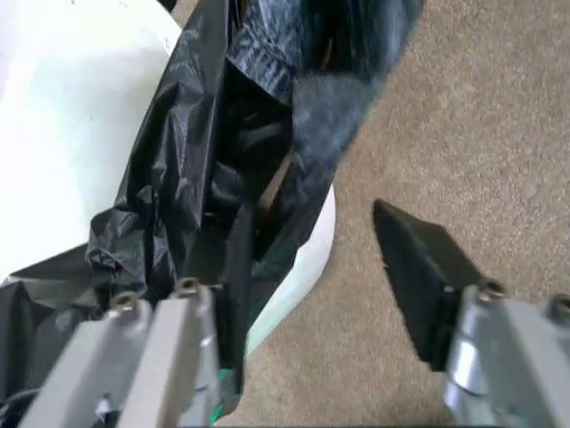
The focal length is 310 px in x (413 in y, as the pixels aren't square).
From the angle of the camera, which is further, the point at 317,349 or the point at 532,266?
the point at 317,349

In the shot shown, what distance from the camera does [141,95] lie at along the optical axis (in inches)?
12.47

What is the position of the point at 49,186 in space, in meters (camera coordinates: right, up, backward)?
(-0.233, 0.021, -0.298)

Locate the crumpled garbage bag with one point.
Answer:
(227,159)

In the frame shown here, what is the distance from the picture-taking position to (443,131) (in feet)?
1.15

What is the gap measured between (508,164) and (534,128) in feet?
0.11

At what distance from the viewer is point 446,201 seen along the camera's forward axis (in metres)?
0.35

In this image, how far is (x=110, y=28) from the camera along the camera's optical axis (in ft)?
0.78

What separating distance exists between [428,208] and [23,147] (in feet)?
1.36

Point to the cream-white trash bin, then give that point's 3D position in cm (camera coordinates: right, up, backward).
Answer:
[58, 131], at (-21.8, 6.0, -29.1)

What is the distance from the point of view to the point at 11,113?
0.26 meters

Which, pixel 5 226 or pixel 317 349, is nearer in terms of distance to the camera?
pixel 5 226

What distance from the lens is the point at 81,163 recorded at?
0.32m

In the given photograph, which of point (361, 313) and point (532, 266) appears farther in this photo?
point (361, 313)

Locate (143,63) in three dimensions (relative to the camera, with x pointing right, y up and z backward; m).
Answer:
(-0.130, 0.103, -0.281)

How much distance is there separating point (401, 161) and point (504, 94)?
11.0 cm

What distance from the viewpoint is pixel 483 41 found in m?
0.33

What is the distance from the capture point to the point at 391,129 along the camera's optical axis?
377mm

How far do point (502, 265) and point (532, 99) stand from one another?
0.421ft
